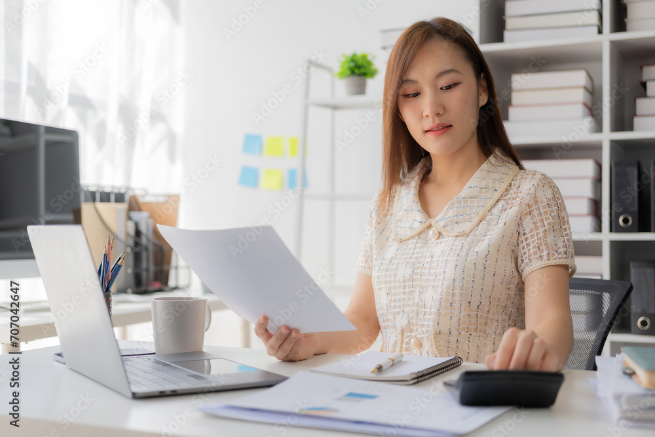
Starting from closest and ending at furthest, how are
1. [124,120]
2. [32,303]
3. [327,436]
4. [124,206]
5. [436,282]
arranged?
1. [327,436]
2. [436,282]
3. [32,303]
4. [124,206]
5. [124,120]

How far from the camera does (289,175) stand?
290cm

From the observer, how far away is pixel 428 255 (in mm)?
1229

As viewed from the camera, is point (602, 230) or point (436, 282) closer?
point (436, 282)

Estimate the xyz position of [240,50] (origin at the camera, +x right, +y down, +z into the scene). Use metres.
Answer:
(-0.44, -0.85, 3.04)

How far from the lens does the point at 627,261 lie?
85.2 inches

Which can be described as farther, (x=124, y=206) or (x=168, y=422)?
(x=124, y=206)

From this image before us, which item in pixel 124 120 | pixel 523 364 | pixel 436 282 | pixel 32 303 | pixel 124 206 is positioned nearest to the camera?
pixel 523 364

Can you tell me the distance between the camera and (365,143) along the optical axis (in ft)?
9.00

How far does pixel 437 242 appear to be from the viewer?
124 centimetres

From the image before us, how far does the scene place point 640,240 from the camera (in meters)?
2.14

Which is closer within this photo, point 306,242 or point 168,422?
point 168,422

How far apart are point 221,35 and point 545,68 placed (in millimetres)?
1635

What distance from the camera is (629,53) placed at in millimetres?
2096

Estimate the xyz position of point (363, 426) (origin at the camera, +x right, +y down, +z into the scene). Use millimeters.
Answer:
(35, 200, 583)

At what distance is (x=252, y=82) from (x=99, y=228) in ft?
4.25

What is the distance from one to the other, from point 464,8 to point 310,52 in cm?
74

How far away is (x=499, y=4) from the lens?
221 centimetres

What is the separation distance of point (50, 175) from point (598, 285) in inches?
57.3

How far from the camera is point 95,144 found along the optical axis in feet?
8.59

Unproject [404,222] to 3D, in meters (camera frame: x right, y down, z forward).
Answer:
(0.17, 0.01, 1.31)

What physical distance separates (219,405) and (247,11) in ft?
8.81

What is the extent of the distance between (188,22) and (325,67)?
889mm
